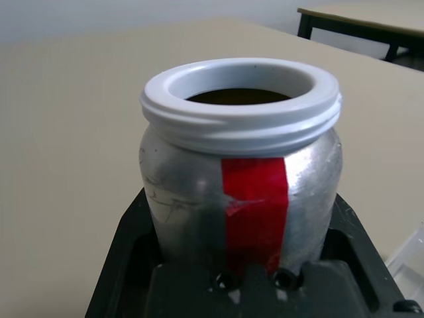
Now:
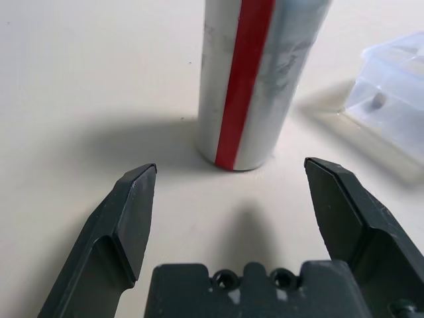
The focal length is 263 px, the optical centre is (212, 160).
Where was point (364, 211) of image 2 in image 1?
on the gripper
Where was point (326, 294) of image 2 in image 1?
on the gripper
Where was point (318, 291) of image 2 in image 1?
on the gripper
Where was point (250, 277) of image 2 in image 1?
on the gripper
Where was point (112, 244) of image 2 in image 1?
on the gripper
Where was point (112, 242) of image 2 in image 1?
on the gripper
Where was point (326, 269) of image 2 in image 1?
on the gripper
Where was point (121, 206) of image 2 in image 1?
on the gripper
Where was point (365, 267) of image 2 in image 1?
on the gripper
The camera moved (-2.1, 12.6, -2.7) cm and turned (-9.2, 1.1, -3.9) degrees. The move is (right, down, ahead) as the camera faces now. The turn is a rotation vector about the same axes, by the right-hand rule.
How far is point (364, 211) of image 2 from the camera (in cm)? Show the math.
Same point in image 1: it moves with the camera, so can't triangulate
Depth by eye ≈ 7.9 cm
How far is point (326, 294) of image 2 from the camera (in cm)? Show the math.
Same point in image 1: it moves with the camera, so can't triangulate
Depth by eye ≈ 5.6 cm
